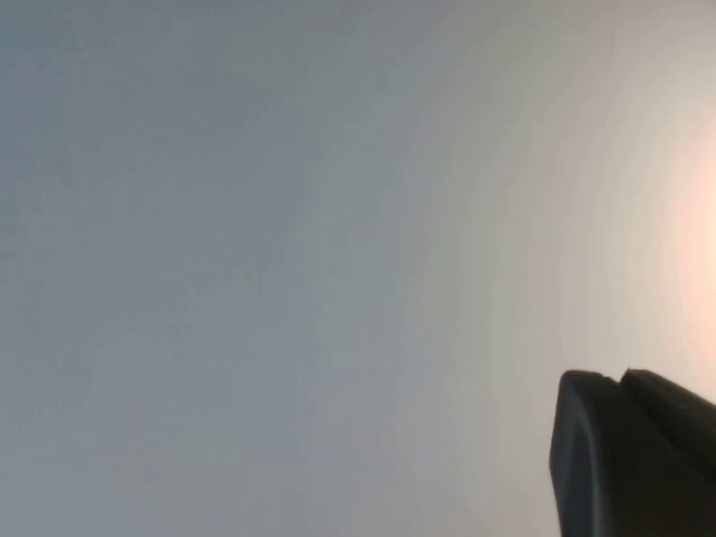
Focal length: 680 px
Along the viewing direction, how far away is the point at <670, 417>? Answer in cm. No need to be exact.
About 9 centimeters.

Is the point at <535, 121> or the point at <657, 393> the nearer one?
The point at <657, 393>.

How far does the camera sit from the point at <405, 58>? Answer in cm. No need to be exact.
About 55 centimeters.

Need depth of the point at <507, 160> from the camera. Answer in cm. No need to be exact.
About 58 centimeters.

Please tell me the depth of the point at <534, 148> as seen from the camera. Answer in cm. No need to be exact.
About 58 centimeters.

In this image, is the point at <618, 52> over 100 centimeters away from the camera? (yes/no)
No.

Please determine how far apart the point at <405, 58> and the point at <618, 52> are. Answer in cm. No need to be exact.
About 18 centimeters.

